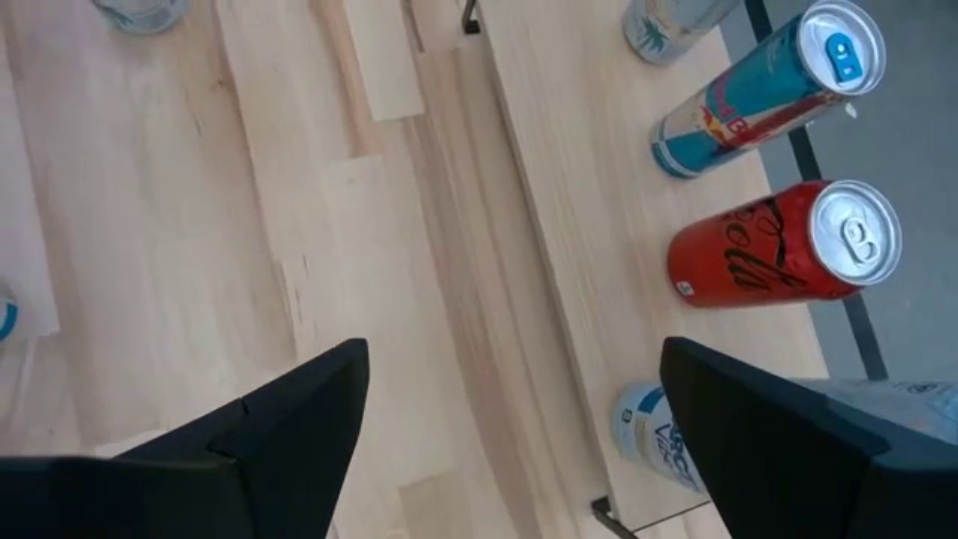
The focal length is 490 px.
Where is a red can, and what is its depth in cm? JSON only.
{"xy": [803, 246], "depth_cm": 24.1}
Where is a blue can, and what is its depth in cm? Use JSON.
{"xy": [813, 66], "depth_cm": 24.0}
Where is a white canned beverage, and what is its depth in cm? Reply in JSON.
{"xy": [647, 433], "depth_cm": 28.9}
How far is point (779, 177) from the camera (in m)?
1.446
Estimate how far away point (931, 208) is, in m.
1.548
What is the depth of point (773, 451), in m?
0.073
